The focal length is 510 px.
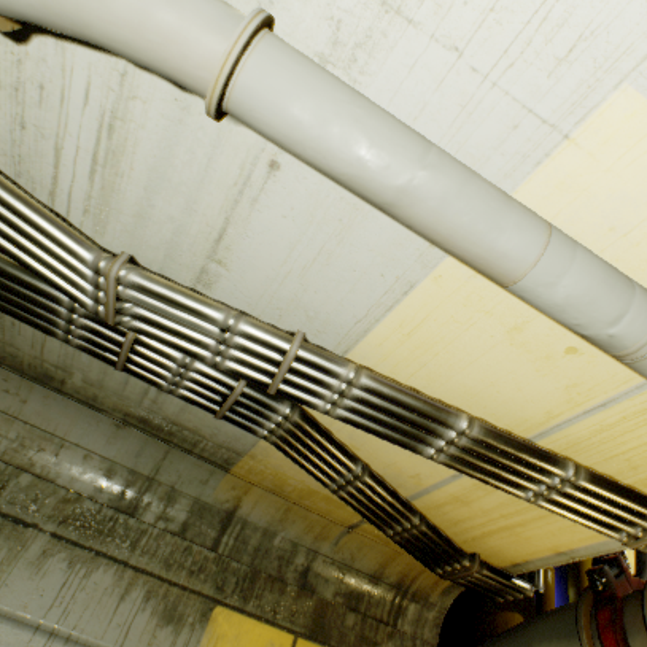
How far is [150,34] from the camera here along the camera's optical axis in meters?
1.28

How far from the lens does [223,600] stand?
3.87 metres

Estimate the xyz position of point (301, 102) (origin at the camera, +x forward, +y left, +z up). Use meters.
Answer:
(1.32, 0.05, 0.59)

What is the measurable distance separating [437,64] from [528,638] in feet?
12.7

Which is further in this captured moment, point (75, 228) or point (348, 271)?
point (75, 228)

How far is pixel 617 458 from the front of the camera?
8.12 feet

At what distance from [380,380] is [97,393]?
6.86 ft

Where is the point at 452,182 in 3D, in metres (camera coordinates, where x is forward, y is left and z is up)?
(1.39, -0.37, 0.41)

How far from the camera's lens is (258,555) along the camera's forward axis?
409cm

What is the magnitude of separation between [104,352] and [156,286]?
2.63ft

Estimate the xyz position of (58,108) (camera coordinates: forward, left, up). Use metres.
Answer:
(1.89, 0.95, 0.79)

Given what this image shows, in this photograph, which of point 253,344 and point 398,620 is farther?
point 398,620

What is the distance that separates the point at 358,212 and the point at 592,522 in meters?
2.19

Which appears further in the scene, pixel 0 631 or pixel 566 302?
pixel 0 631

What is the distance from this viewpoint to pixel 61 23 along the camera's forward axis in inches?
52.8

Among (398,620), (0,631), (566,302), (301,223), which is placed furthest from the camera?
(398,620)

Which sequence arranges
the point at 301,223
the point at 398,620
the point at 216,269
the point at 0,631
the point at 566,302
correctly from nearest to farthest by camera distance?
the point at 566,302 → the point at 301,223 → the point at 216,269 → the point at 0,631 → the point at 398,620

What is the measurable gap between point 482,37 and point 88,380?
3.08 meters

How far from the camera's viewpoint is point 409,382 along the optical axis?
250 centimetres

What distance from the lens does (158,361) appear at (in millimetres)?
2797

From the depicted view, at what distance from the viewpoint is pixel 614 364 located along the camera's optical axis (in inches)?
79.4

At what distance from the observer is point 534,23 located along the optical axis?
1.22 meters

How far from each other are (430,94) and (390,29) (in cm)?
21
